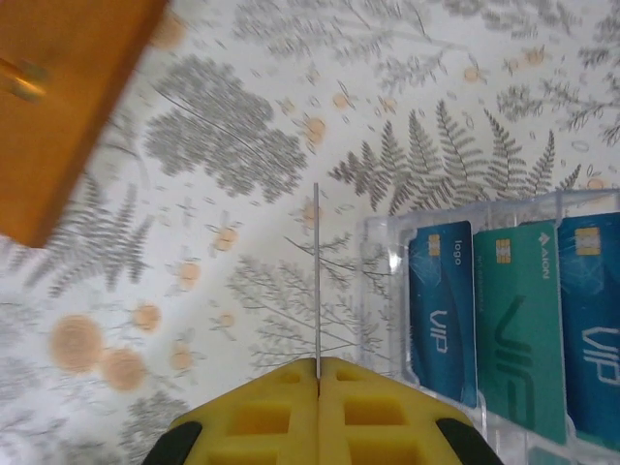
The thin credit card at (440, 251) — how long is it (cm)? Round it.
8 cm

